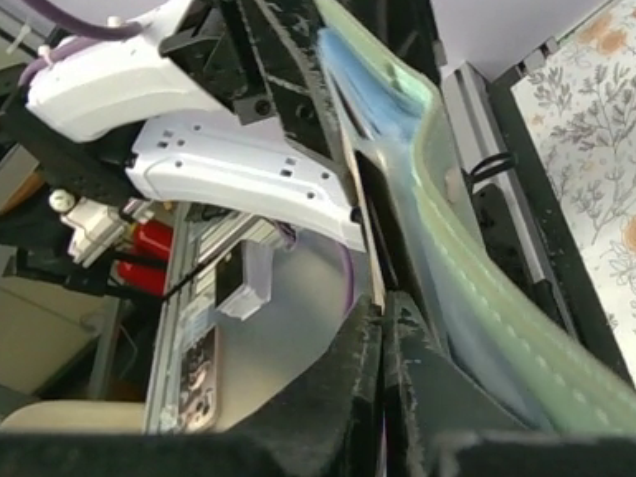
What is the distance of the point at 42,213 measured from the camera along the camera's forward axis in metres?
1.535

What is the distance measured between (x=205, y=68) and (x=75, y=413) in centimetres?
130.0

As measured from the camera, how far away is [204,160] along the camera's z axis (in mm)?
539

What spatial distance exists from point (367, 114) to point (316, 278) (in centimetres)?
66.5

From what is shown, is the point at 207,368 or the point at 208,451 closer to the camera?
the point at 208,451

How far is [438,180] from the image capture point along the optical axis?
0.141 meters

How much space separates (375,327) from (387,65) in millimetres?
59

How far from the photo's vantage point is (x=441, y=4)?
0.754 m

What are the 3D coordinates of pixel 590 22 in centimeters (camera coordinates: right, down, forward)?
(28.0, -22.2, 70.1)

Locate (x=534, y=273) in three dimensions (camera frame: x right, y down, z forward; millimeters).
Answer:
(174, 28, 560)

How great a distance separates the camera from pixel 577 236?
550mm

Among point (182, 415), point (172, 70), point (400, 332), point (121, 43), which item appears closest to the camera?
point (400, 332)

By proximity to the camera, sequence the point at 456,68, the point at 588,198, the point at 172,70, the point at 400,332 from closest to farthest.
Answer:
1. the point at 400,332
2. the point at 172,70
3. the point at 588,198
4. the point at 456,68

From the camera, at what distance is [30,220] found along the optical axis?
1548 millimetres

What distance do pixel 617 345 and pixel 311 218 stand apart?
0.235 metres

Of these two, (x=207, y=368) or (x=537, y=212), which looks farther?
(x=207, y=368)

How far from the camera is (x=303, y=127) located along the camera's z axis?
0.243m

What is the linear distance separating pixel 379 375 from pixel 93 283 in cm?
179.1

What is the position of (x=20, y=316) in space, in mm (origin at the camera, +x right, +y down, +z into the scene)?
(-1198, 313, 3038)

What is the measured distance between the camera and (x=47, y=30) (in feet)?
2.447

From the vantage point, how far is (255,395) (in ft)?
2.576

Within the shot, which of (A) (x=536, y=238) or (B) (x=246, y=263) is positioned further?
(B) (x=246, y=263)

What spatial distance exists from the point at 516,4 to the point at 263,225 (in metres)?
0.443
